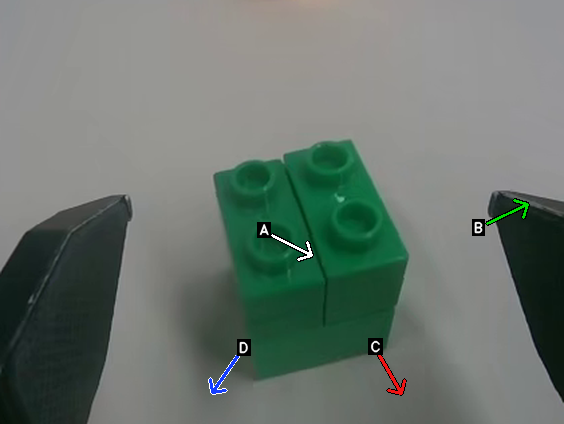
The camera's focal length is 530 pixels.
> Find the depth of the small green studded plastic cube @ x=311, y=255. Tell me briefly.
Close to 9.8 centimeters.
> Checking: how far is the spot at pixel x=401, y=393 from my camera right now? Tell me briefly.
Roughly 11.4 centimeters from the viewpoint.
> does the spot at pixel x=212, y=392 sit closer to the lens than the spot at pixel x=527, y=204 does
No
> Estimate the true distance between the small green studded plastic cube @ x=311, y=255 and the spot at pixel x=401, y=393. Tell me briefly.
They're about 3.9 centimeters apart.
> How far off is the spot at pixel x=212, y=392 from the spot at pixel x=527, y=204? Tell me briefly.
Close to 7.3 centimeters.
